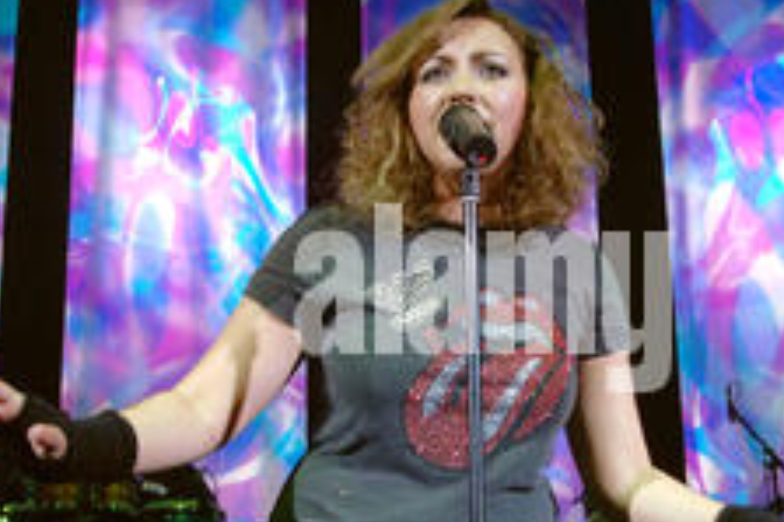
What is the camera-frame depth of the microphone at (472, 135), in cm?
168.2
